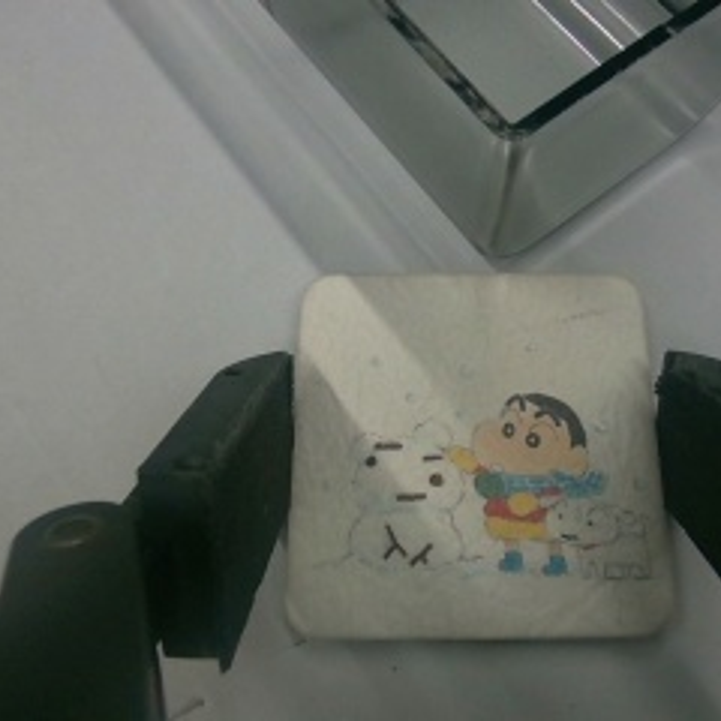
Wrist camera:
### Would the small square card at (x=476, y=521) make it through a 20 mm-wide passage? Reply YES or NO.
NO

### What depth does the camera see the small square card at (x=476, y=521) at? I need it in mm.
The camera is 100 mm from the small square card at (x=476, y=521).

